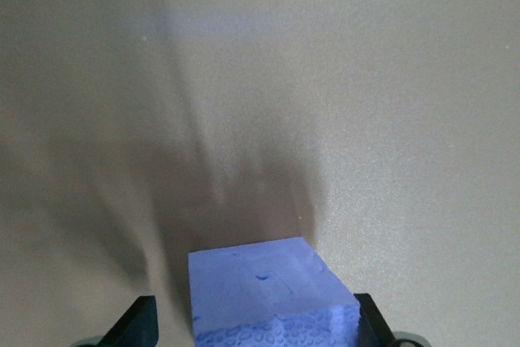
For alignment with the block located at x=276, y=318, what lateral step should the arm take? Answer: 0.4 inches right.
